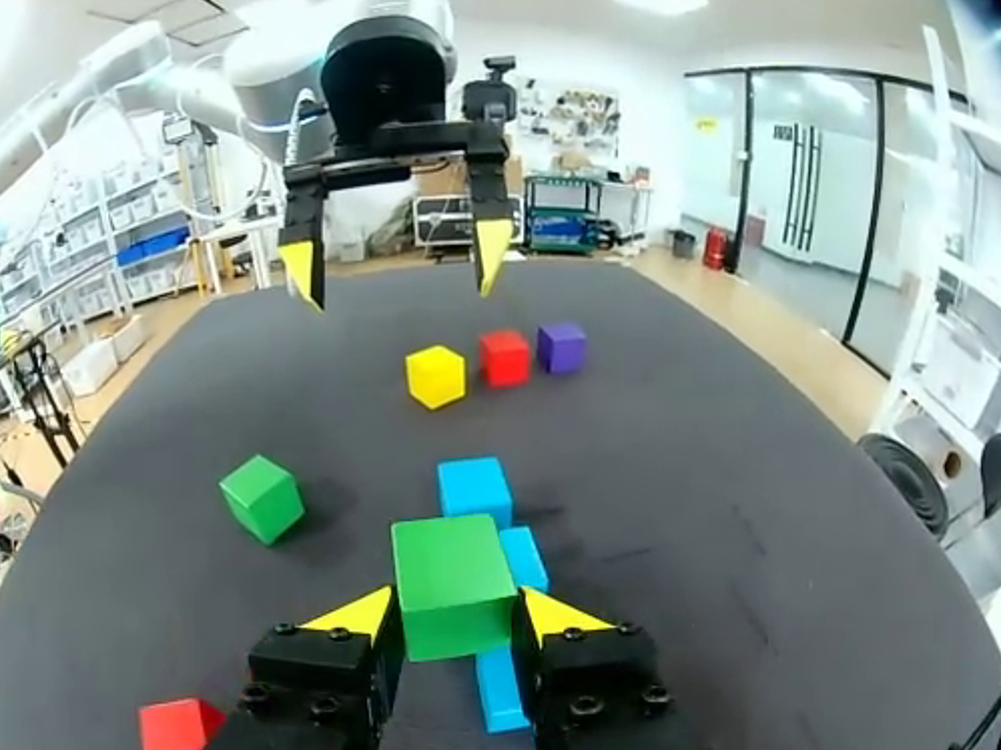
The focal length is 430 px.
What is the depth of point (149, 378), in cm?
35.9
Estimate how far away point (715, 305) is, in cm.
272.6
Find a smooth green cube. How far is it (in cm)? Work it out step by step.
Location: (454, 586)
Opposite edges: (398, 594), (514, 579)
Span in the image = √((514 − 398)² + (594 − 579)²) = 117 px
True span ≈ 2.8 cm
Distance = focal length × true span ÷ span in the image = 430 × 2.8 ÷ 117 = 10.3 cm
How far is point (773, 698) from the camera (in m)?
0.120
